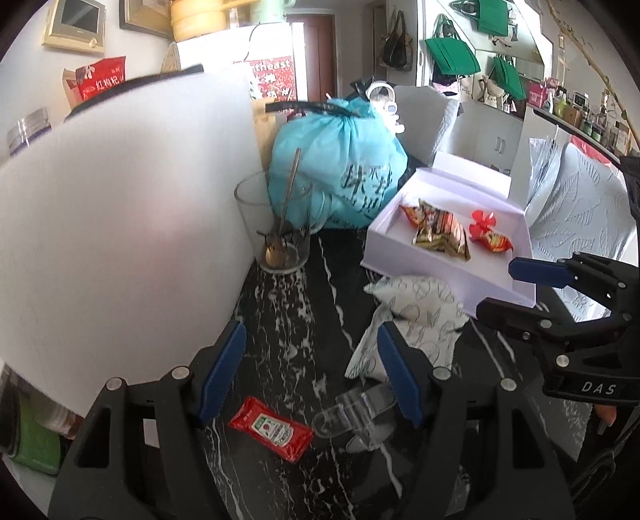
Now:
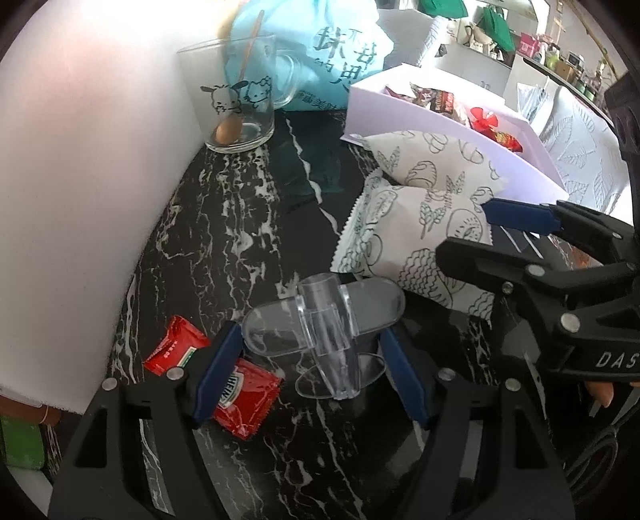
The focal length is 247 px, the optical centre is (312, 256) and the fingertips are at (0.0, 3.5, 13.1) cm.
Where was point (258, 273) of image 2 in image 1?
[301, 373]
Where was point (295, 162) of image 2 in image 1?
[325, 285]
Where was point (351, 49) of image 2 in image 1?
[370, 185]
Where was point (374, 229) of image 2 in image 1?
[371, 353]
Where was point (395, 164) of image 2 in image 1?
[392, 306]
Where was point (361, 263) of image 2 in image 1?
[362, 373]
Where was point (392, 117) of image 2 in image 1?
[397, 257]
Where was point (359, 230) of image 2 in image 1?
[364, 352]
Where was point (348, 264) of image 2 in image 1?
[354, 373]
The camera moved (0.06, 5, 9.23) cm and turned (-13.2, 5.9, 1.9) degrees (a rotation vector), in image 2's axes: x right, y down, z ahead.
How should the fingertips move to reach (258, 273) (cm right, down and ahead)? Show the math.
In image 1: (301, 373)
Lens distortion: too large to triangulate
Depth by eye ≈ 14.2 cm
Right of the camera = (x - centre x) · depth / focal length = (258 - 312) · 14.2 / 247 = -3.1 cm
Down from the camera = (y - centre y) · depth / focal length = (273 - 256) · 14.2 / 247 = 1.0 cm
From the fingertips = (right, down, depth) - fingertips = (-3.1, 1.0, 14.2) - (0.0, 3.5, 13.1) = (-3.1, -2.5, 1.1) cm
Between the fingers? no
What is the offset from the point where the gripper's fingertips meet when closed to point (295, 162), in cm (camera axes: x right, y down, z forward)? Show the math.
In image 1: (325, 285)
Lens distortion: too large to triangulate
Depth by eye ≈ 20.2 cm
Right of the camera ≈ -1.5 cm
Down from the camera ≈ -8.2 cm
From the fingertips = (right, down, depth) - fingertips = (-1.5, -8.2, 20.2) - (0.0, 3.5, 13.1) = (-1.5, -11.7, 7.1) cm
Between the fingers? no
